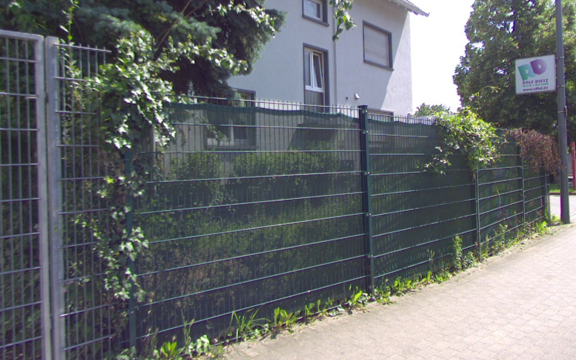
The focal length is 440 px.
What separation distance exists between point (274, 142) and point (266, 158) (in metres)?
0.15

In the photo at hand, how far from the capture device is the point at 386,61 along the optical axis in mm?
17021

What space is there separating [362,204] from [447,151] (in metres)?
1.76

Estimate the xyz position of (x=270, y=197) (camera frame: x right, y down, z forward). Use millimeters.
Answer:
(-144, 138, 3702)

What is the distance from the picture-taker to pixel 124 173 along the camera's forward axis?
289 centimetres

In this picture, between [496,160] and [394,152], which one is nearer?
[394,152]

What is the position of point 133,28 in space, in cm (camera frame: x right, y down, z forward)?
(-119, -113, 331)

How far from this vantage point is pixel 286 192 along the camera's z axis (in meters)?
3.82

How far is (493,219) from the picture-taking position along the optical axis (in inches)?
266

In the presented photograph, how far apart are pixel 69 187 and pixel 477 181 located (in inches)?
208

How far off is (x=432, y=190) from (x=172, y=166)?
3.41 meters

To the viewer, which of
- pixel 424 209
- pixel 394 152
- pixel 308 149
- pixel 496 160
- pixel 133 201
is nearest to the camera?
pixel 133 201

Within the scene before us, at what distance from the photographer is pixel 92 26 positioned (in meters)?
3.30

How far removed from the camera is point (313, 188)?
4.03 meters

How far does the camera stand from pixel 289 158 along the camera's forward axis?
12.5 ft

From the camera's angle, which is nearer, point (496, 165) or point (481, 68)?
point (496, 165)

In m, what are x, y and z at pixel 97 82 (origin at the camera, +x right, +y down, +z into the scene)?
(-1.21, -0.60, 2.74)

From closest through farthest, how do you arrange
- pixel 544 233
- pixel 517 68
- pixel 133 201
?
1. pixel 133 201
2. pixel 544 233
3. pixel 517 68

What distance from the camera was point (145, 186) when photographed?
9.92 feet

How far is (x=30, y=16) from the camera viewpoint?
3185 mm

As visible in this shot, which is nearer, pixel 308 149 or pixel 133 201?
pixel 133 201

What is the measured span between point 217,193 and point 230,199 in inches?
4.9

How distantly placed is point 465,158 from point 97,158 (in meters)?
4.79
